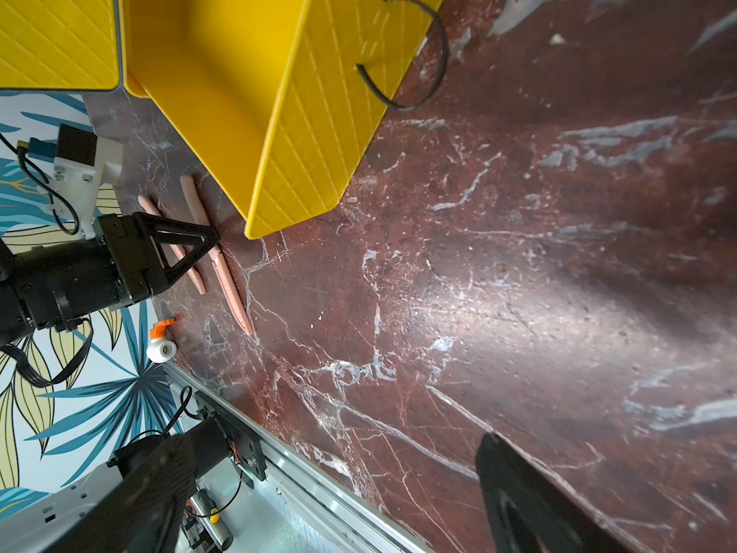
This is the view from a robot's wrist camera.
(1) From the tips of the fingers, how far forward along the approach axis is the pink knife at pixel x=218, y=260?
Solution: 23.9 centimeters
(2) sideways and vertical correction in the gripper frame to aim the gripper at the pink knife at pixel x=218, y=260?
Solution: Left: 12.4 centimeters / down: 5.0 centimeters
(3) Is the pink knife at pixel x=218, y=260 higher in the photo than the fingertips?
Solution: Yes
